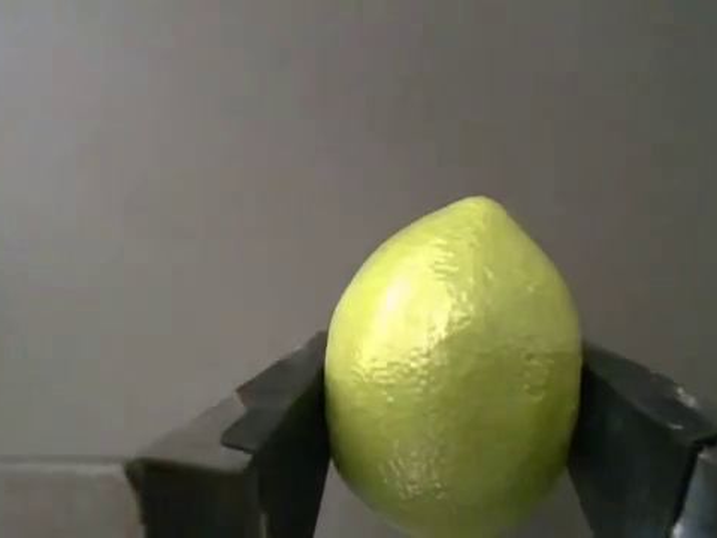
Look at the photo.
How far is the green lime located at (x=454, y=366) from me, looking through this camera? 71 mm
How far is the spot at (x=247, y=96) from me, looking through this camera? 226 mm
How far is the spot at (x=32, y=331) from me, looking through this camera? 212 mm
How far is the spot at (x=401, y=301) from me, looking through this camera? 78 mm
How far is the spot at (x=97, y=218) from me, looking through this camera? 222 mm
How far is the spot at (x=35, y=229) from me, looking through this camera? 226 mm
